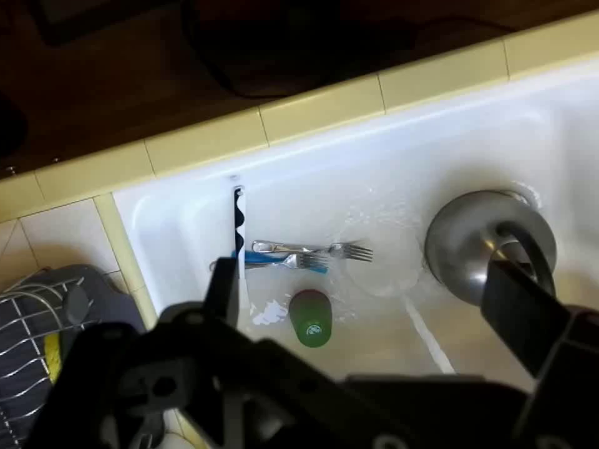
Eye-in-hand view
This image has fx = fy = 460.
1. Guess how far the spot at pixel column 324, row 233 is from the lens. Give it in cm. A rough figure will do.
around 81cm
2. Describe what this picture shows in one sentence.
A view from above, past a dark gripper, of a white sink holding a metal kettle, a green cup, some forks and a long utensil with a wavy black-and-white pattern, with a wire rack beside it.
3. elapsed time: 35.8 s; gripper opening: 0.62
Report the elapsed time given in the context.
The elapsed time is 35.8 s.
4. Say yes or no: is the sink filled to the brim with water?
No
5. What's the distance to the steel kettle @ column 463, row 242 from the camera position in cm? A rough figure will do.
around 76cm
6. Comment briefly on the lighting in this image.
Dim and uneven, with a dark foreground
